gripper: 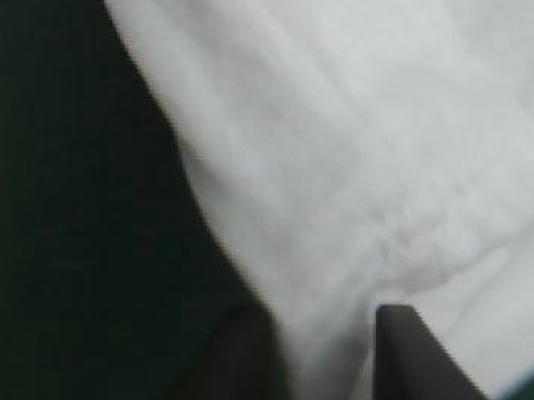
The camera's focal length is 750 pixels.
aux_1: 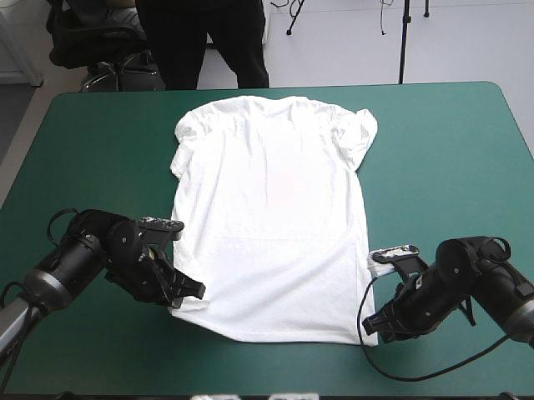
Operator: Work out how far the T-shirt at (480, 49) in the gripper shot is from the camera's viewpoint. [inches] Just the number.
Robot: 6.6
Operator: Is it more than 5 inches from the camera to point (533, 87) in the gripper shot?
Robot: Yes
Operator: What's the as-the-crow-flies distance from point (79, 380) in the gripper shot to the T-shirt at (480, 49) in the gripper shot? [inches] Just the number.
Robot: 5.0
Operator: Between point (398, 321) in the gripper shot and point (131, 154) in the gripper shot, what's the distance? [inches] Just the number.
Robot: 3.4
